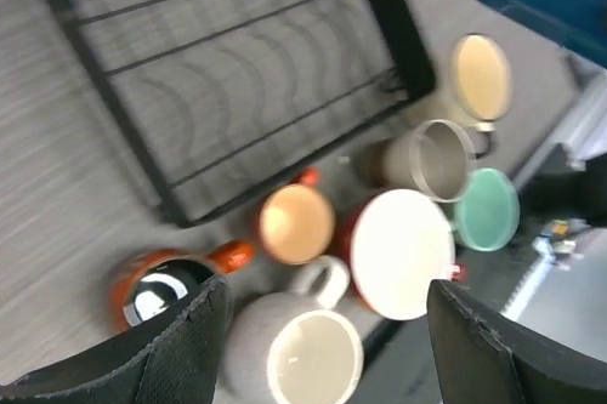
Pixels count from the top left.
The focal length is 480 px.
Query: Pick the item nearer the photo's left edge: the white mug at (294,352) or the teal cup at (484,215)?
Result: the white mug
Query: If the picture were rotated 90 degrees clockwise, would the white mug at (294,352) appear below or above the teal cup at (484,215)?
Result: above
